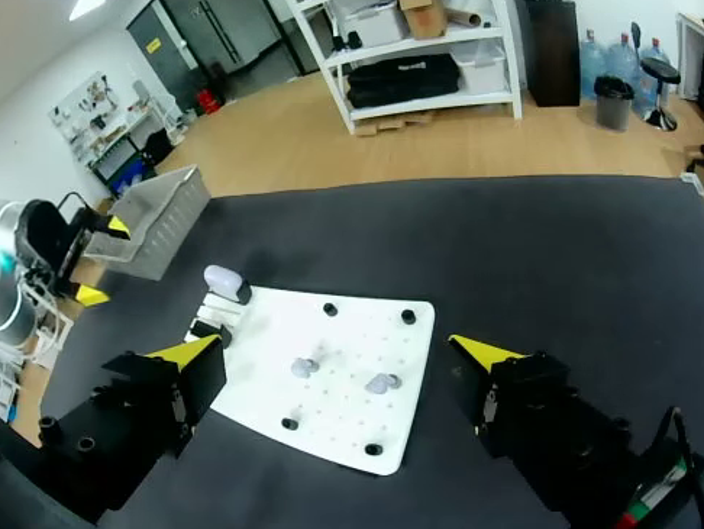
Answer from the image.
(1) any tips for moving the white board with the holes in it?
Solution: grip it by the edges and keep it level so the loose-looking pieces on top don't slide off.
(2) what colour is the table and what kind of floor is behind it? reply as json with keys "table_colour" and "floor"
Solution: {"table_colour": "black", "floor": "light wood-look"}
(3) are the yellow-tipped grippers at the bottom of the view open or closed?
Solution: can't tell for sure from this view
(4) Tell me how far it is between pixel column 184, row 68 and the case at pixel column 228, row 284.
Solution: Somewhere around 15.5 ft.
